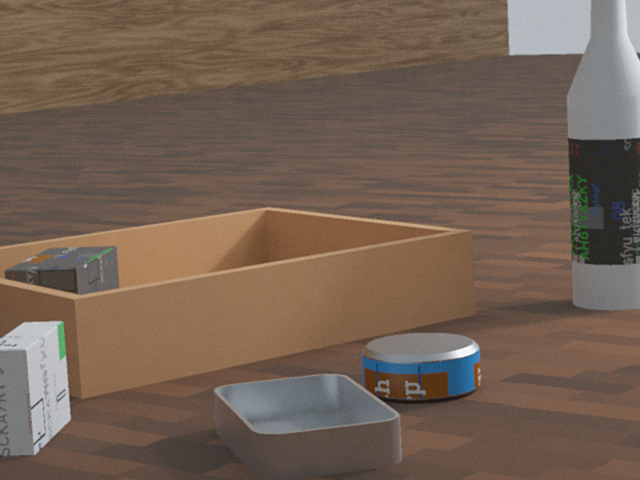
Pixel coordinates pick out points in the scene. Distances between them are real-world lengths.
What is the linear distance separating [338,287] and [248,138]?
2050 millimetres

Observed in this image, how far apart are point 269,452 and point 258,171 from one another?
1.795 metres

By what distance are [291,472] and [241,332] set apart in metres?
0.335

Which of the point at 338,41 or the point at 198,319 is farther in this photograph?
the point at 338,41

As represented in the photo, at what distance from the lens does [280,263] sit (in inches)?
54.62

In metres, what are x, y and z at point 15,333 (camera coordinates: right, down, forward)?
(-0.206, 0.063, 1.171)

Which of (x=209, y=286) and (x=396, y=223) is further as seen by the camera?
(x=396, y=223)

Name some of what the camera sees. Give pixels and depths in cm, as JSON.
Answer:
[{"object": "can", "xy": [421, 368], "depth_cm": 120.5}, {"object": "box", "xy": [32, 387], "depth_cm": 112.7}]

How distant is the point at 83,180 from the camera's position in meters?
2.820

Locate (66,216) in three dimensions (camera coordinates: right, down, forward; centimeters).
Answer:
(-34.7, -3.2, 236.3)

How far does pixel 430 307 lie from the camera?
4.889ft

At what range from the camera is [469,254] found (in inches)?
59.59

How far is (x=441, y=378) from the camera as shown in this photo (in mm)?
1208

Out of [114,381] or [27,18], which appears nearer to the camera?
[114,381]

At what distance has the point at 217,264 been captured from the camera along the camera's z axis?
1.699 m

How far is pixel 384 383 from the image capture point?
121.7cm

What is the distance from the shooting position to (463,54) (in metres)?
6.303

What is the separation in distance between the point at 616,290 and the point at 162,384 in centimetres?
43.1
